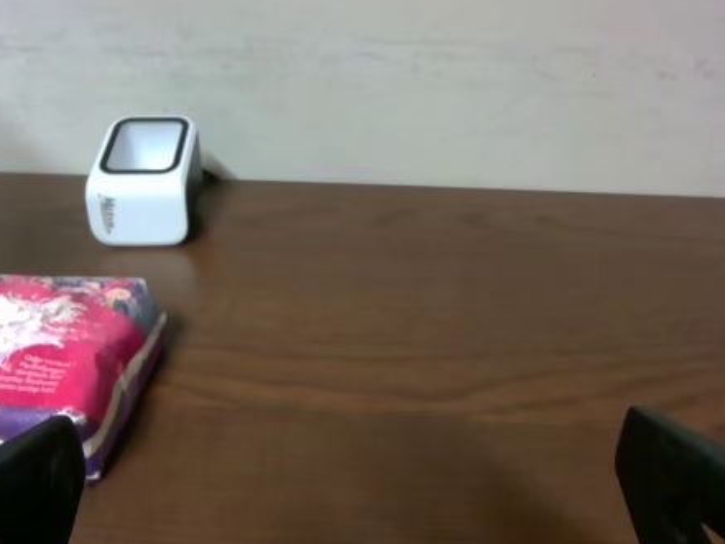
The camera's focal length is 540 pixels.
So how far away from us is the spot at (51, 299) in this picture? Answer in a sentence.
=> The spot at (51, 299) lies at roughly 30.2 cm from the camera.
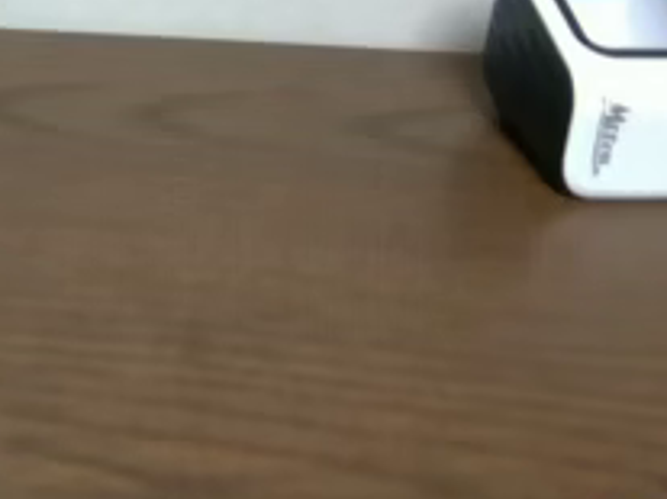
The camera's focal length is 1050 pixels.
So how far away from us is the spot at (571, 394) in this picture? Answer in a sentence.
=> The spot at (571, 394) lies at roughly 39.7 cm from the camera.
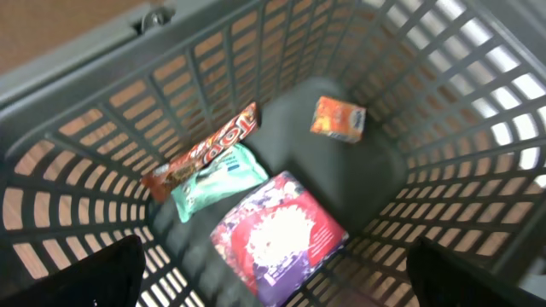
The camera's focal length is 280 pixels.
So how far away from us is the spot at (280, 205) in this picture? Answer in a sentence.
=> The spot at (280, 205) lies at roughly 34.0 cm from the camera.
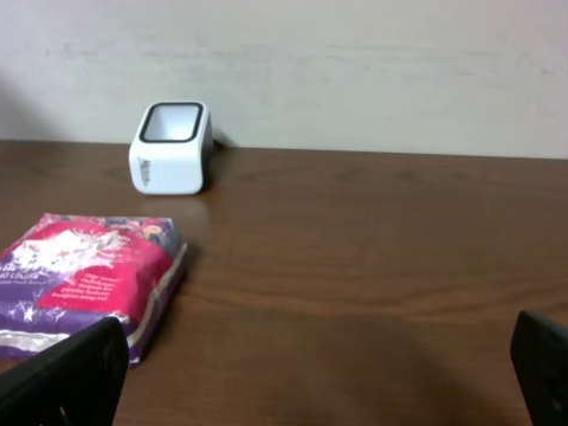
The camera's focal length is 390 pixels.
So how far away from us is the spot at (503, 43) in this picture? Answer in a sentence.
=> The spot at (503, 43) lies at roughly 48.8 cm from the camera.
